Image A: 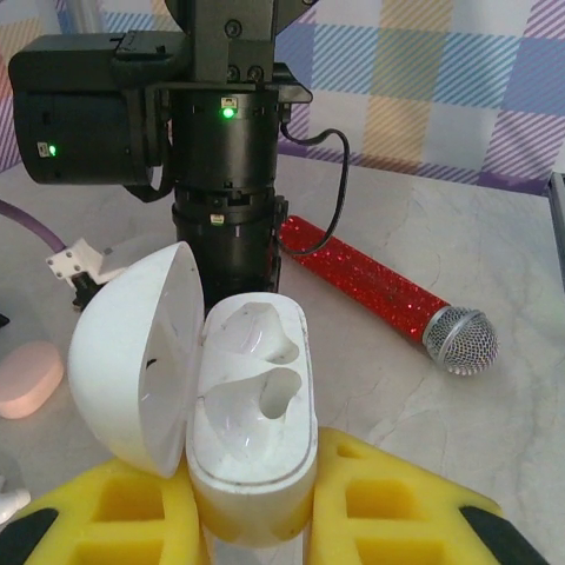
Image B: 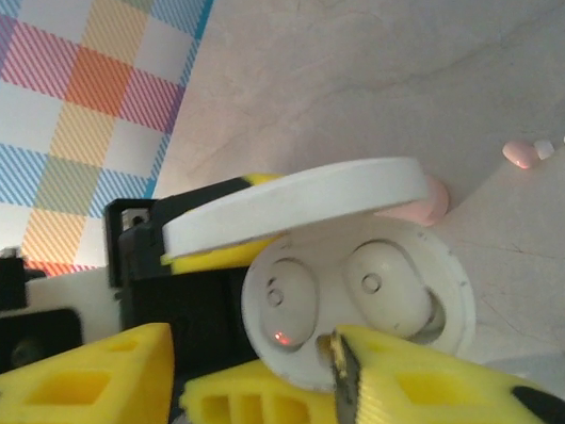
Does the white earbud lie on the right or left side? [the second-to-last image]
Left
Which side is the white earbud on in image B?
Right
